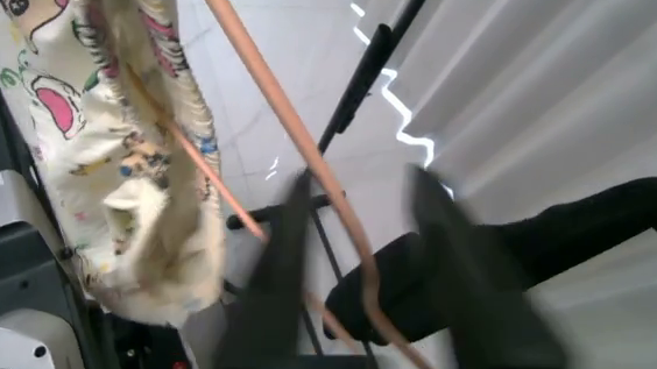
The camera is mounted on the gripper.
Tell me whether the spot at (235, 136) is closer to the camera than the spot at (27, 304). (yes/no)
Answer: no
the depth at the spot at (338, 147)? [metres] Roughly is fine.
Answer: around 1.4 m
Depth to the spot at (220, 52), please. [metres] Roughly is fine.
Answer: around 1.5 m
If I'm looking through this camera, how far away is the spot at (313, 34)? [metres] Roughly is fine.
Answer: around 1.6 m
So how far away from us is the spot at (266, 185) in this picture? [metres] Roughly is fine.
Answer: around 1.3 m
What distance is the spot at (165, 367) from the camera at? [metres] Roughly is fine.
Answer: around 0.7 m
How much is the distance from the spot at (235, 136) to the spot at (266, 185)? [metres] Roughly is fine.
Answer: around 0.2 m
